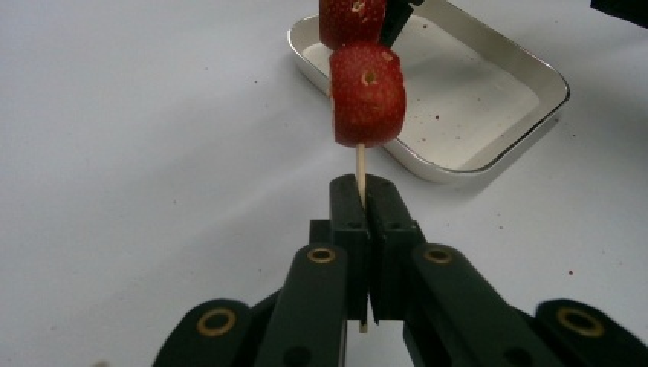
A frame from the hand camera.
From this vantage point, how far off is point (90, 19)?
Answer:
about 21.8 cm
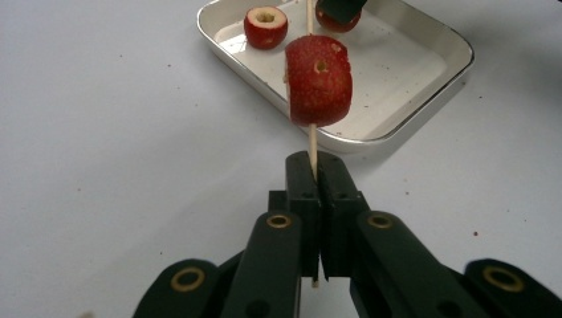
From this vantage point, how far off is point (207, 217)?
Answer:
about 13.1 cm
